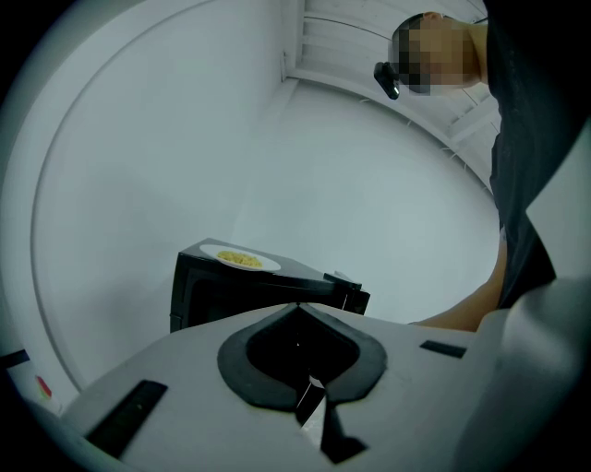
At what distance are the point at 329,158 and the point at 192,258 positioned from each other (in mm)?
1164

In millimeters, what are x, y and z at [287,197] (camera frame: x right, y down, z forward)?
(-77, -275, 1006)

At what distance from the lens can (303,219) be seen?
39.48 inches

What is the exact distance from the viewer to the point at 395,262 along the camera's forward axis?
3.349ft

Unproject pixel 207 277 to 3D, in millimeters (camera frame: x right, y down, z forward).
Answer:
(-143, 68, 192)

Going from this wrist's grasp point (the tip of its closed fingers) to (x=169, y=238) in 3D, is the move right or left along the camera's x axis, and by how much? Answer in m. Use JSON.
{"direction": "left", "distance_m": 0.610}

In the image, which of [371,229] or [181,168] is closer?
[181,168]

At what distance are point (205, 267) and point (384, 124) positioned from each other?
72.81 inches

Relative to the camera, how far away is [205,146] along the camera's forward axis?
0.58 m

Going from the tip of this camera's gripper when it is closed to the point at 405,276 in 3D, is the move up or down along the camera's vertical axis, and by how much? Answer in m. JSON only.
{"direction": "down", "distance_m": 0.310}

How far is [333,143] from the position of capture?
3.450 feet

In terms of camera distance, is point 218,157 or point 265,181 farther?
point 265,181

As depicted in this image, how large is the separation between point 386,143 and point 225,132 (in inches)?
54.82

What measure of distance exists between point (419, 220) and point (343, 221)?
0.80 meters

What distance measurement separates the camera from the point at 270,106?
3.394 ft

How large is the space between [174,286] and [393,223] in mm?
1335

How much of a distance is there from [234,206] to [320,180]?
2.314 ft

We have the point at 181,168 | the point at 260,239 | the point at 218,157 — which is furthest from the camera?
the point at 260,239

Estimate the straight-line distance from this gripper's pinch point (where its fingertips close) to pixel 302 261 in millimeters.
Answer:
885

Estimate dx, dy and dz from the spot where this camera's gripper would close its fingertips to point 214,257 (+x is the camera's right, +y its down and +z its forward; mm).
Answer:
(-135, -18, 83)

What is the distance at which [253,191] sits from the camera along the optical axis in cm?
99.3

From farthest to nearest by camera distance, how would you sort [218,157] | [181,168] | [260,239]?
[260,239], [218,157], [181,168]

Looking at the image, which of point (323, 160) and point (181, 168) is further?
point (323, 160)

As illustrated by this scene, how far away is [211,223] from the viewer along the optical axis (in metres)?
0.82

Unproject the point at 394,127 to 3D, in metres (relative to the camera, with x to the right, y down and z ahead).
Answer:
(1.050, -1.169, 1.108)

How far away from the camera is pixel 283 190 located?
3.305 feet

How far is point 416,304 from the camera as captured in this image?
1010mm
